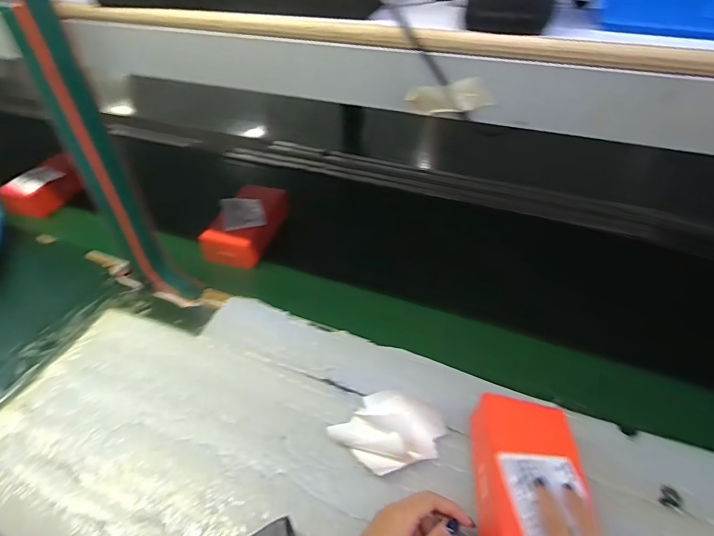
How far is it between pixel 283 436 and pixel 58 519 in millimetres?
260

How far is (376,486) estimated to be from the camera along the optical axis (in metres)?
0.469

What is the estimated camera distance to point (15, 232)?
73.6cm

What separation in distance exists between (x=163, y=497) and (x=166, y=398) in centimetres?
12.7

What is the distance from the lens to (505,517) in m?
0.384

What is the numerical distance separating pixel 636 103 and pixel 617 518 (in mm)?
456

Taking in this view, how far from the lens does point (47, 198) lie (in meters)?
0.829

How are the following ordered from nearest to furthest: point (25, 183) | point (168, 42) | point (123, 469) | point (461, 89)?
point (461, 89) → point (123, 469) → point (168, 42) → point (25, 183)

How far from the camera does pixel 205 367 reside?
0.562m

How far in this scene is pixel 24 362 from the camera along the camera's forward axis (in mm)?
562

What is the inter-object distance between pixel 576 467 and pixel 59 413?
2.030 feet

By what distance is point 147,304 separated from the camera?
2.140ft

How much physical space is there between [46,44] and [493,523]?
0.652 meters

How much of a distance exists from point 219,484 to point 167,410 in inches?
4.99

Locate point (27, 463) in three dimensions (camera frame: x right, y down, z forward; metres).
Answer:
(-0.400, 0.236, 0.463)

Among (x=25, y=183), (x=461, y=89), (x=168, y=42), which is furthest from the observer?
(x=25, y=183)

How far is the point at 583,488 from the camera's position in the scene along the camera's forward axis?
1.337 ft

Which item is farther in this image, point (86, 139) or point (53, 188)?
point (53, 188)

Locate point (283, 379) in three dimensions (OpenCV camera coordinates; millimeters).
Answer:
(-103, 153, 553)

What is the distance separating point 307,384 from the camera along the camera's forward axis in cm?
55.1

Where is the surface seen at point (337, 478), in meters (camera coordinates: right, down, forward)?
(-0.025, 0.246, 0.476)

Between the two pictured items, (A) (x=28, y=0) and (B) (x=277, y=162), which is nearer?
(A) (x=28, y=0)

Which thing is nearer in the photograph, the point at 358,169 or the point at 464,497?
the point at 464,497
